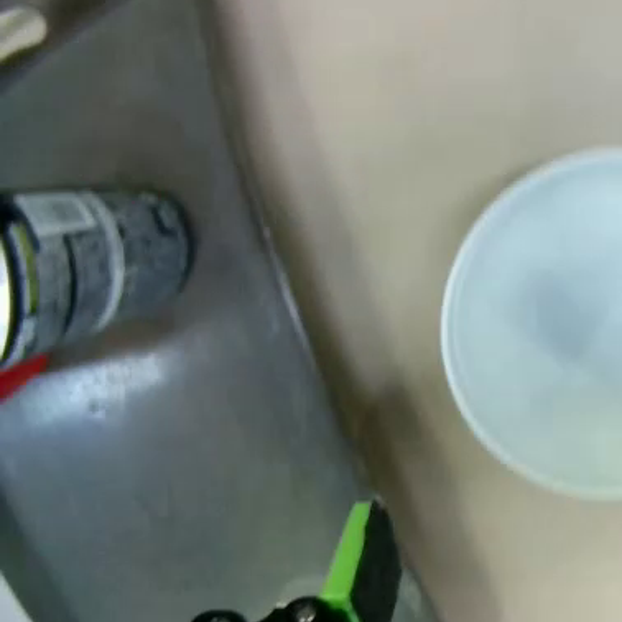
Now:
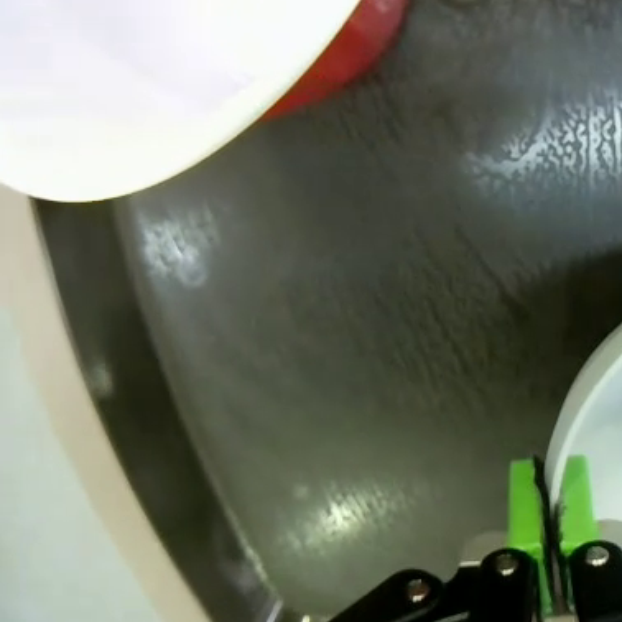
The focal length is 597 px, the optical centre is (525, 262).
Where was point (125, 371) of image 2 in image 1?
out of view
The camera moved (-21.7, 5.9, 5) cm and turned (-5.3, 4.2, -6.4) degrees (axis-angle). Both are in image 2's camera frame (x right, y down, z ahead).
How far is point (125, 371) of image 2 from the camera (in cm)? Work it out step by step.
Same point in image 1: out of view, so can't triangulate
Depth by eye ≈ 17.0 cm
